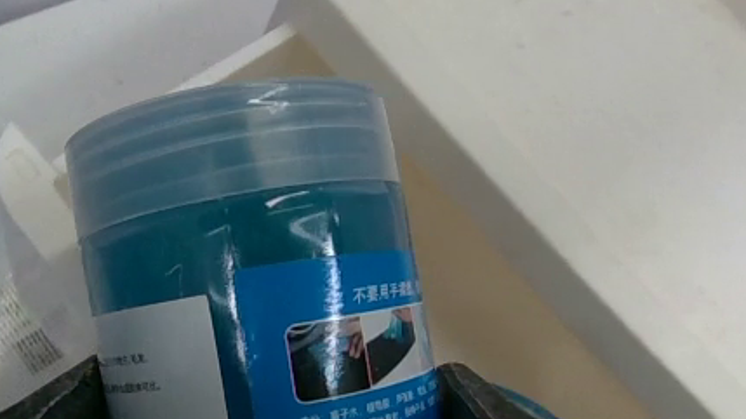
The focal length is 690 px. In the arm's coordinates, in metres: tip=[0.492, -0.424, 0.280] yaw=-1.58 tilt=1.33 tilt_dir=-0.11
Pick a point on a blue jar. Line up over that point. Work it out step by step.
Blue jar: at (266, 360)
Going straight down, the gripper lands at: (280, 375)
Gap right in the image ≈ -0.016 m
Gap up in the image ≈ -0.011 m (as if seen from straight overhead; perspective puts the point's pixel above the landing spot)
Image right, in the arm's axes = (cos(yaw), sin(yaw)) = (cos(-1.58), sin(-1.58)) = (-0.009, -1.000)
Image up, in the arm's axes = (-sin(yaw), cos(yaw)) = (1.000, -0.009)
Move = gap right · image right + gap up · image up = -0.016 · (-0.009, -1.000) + (-0.011) · (1.000, -0.009) = (-0.011, 0.016) m
Goal = tip + move = (0.492, -0.424) + (-0.011, 0.016) = (0.481, -0.408) m
Distance to move = √((-0.011)² + 0.016²) = 0.019 m
Lined up already (within 0.02 m)? 0.019 < 0.02, so yes
